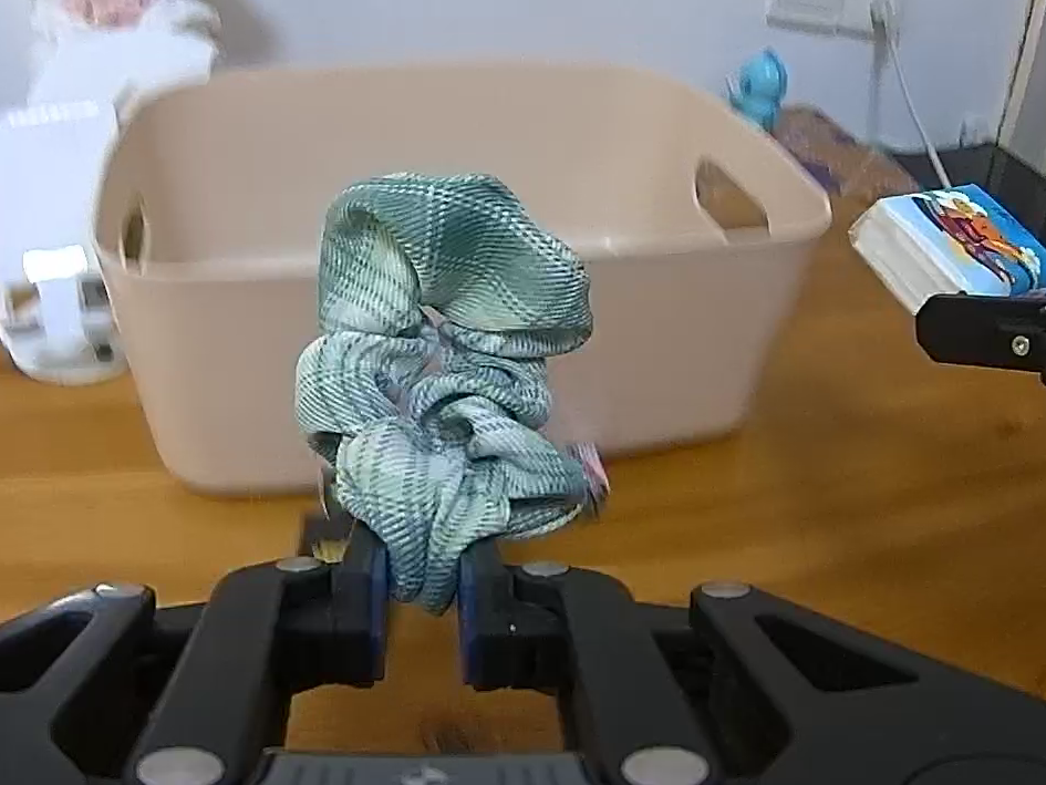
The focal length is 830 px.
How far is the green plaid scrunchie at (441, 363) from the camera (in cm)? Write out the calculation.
Real span ≈ 4.9 cm
Edges: (293, 403), (547, 381)
Span in the image = √((547 - 293)² + (403 - 381)²) = 255 px
Distance = focal length · real span / span in the image = 830 · 4.9 / 255 = 15.9 cm
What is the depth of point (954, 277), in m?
0.199
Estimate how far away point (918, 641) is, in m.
0.276
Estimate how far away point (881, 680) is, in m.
0.074
